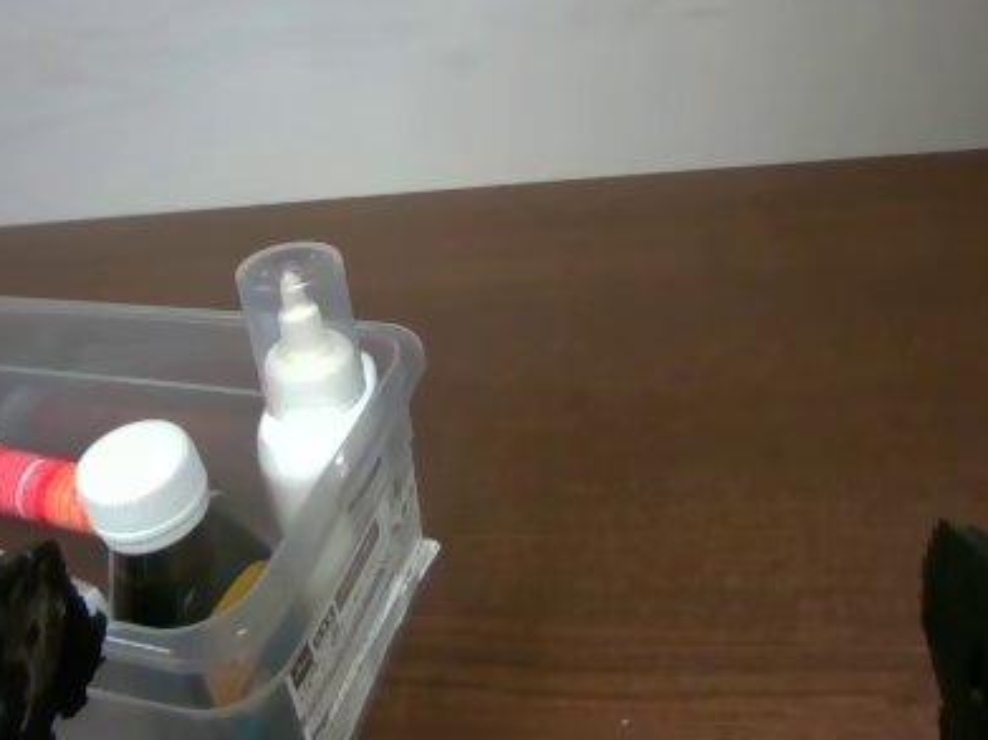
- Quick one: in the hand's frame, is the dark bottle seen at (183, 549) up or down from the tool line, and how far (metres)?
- down: 0.076 metres
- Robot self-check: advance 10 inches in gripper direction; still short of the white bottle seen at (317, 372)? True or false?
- false
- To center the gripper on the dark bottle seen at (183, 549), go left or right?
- left
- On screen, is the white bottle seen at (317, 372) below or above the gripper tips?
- above
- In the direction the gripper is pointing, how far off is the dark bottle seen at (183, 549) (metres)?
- about 0.087 metres
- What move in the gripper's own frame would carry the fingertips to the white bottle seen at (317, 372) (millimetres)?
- left: 42 millimetres, down: 45 millimetres and forward: 123 millimetres
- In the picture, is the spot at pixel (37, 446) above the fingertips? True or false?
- true
